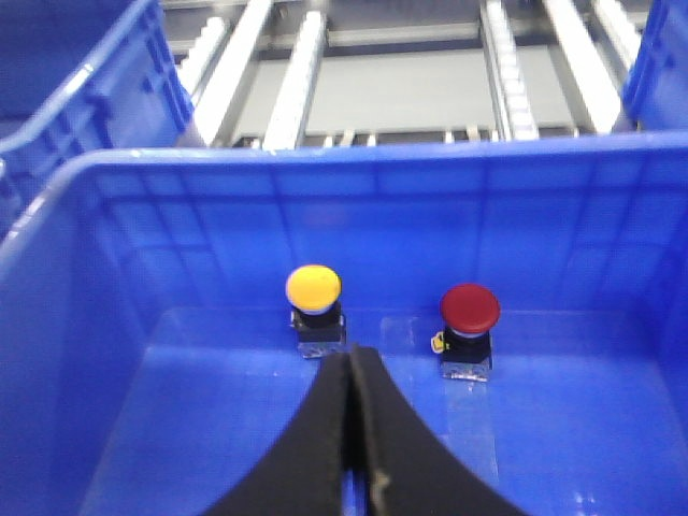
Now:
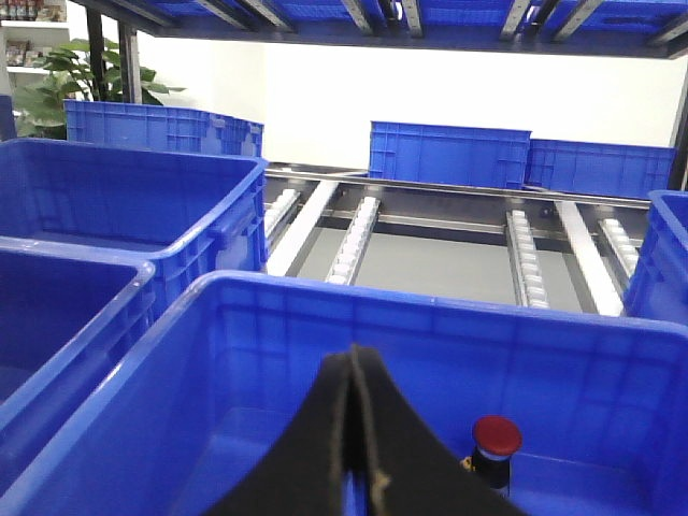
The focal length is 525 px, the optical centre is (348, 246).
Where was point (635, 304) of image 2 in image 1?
[636, 102]
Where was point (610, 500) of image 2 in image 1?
[609, 349]
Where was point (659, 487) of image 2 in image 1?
[669, 332]
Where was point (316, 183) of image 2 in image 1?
[243, 7]
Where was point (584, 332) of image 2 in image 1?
[576, 165]
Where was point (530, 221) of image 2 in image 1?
[508, 12]
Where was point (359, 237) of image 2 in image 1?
[305, 67]
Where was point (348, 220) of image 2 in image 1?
[290, 47]
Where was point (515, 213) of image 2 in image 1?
[490, 5]
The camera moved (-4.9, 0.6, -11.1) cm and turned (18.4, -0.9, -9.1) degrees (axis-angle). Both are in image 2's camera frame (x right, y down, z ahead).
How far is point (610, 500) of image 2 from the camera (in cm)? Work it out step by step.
In image 1: (609, 349)
Lens distortion: small
With the camera's turn undone = (609, 349) rotated by (-18.4, 0.9, 9.1) degrees = (620, 594)
Shift in y = 594 - 500 = 94 px
Pixels from centre = 594 - 246 = 348 px
Depth = (focal length × move down - pixels from centre × move ahead) / shift = (525 × 0.6 - 348 × (-11.1)) / 94 = (315 - (-3862.8)) / 94 = 4177.8 / 94 = 44.4 cm
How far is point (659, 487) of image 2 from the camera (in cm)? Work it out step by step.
In image 1: (669, 332)
Lens distortion: small
With the camera's turn undone = (669, 332) rotated by (-18.4, 0.9, 9.1) degrees = (690, 584)
Shift in y = 584 - 487 = 97 px
Pixels from centre = 584 - 246 = 338 px
Depth = (focal length × move down - pixels from centre × move ahead) / shift = (525 × 0.6 - 338 × (-11.1)) / 97 = (315 - (-3751.8)) / 97 = 4066.8 / 97 = 41.9 cm
